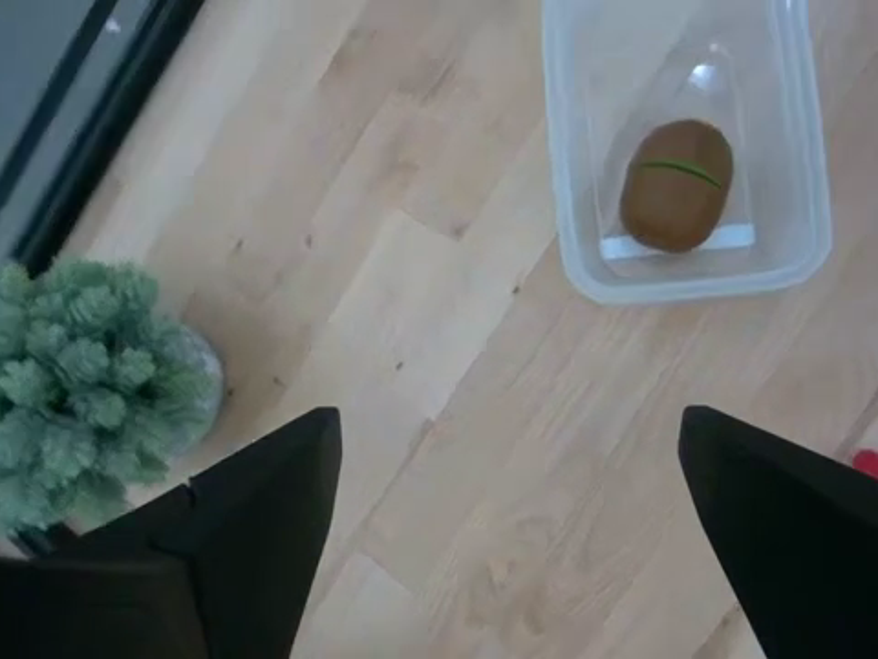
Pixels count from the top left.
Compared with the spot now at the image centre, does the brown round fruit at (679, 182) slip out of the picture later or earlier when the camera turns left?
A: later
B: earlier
B
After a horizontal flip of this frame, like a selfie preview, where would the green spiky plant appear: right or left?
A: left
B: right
B
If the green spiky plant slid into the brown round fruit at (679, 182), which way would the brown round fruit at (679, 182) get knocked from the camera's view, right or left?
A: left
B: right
B
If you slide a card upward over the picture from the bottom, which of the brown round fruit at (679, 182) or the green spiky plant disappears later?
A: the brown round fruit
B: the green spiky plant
A
